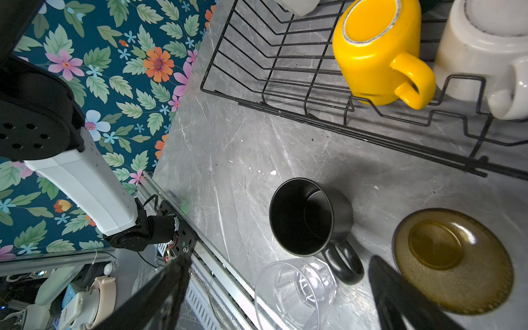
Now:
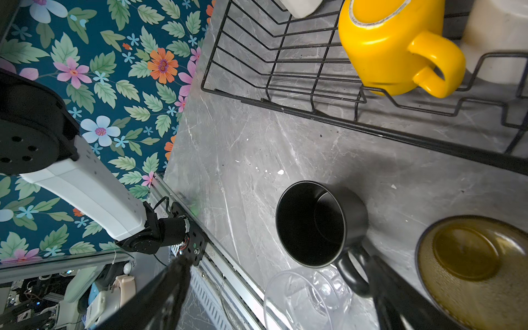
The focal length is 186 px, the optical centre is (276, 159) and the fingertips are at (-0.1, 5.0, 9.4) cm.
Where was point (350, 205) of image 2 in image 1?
[338, 202]
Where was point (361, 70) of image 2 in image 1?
[350, 81]
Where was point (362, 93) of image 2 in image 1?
[351, 102]
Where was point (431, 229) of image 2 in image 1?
[404, 223]
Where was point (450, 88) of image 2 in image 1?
[423, 101]
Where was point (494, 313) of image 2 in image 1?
[455, 293]
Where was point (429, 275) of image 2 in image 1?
[404, 264]
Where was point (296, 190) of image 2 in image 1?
[290, 186]
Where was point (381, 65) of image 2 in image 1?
[368, 78]
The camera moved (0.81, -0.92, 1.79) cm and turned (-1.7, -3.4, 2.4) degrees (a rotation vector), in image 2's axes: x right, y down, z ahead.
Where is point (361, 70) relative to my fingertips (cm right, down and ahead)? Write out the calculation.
In image 1: (350, 81)
Lens distortion: small
Without the rotation = (350, 81) rotated by (1.7, 3.4, -2.4) degrees = (361, 69)
Disparity in y = 69 − 70 = -1 px, too small to triangulate
Depth ≈ 18.9 cm
Right of the camera ≈ 8.6 cm
Down from the camera ≈ -8.5 cm
From the fingertips = (right, down, depth) − fingertips = (8.6, -8.5, 18.9) − (-0.1, 5.0, 9.4) = (8.7, -13.5, 9.5) cm
Is that point where the fingertips would close? no
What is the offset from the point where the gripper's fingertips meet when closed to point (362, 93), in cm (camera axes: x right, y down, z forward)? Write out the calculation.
In image 1: (351, 102)
Lens distortion: small
Without the rotation = (351, 102) rotated by (1.7, 3.4, -2.4) degrees = (362, 91)
Disparity in y = 91 − 93 = -2 px, too small to triangulate
Depth ≈ 24.9 cm
Right of the camera ≈ 11.5 cm
Down from the camera ≈ -8.3 cm
From the fingertips = (right, down, depth) − fingertips = (11.5, -8.3, 24.9) − (-0.1, 5.0, 9.4) = (11.6, -13.3, 15.5) cm
Is that point where the fingertips would close? no
